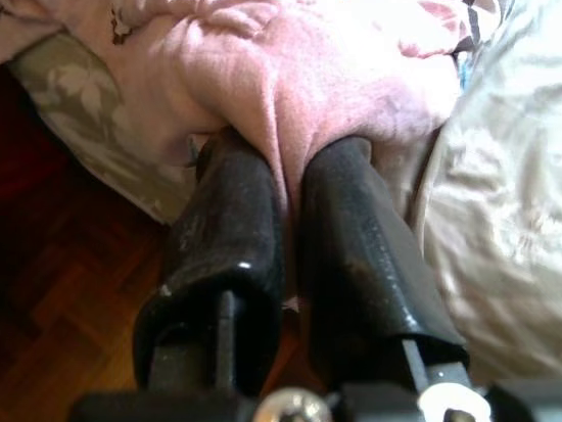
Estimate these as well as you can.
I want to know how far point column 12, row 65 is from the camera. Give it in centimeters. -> 46.1
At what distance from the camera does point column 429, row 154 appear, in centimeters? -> 38.8
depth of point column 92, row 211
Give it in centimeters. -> 84.9
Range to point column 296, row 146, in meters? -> 0.068
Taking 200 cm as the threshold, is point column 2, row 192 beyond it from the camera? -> Nope.
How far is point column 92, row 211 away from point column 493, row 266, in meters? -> 0.765
